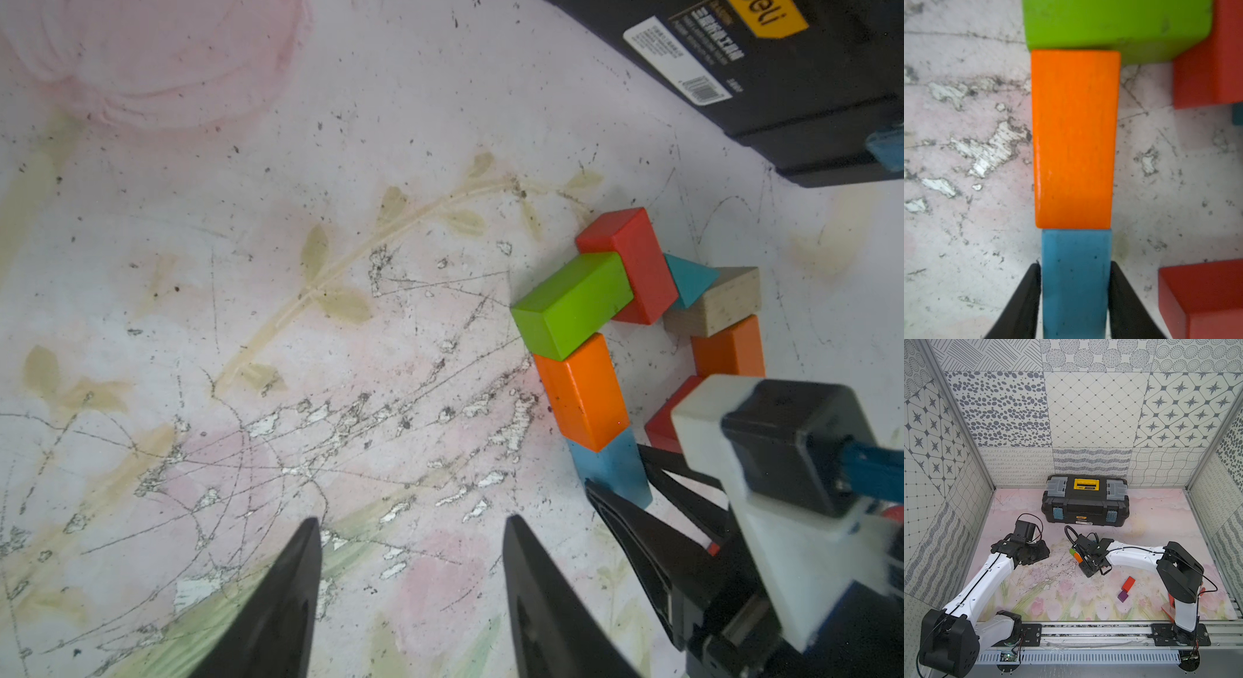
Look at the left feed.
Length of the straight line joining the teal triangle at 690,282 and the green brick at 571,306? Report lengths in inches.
About 3.7 inches.
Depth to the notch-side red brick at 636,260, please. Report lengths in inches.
About 8.9 inches.
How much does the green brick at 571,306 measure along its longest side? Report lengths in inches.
About 2.7 inches.
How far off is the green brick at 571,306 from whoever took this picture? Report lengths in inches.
About 8.3 inches.
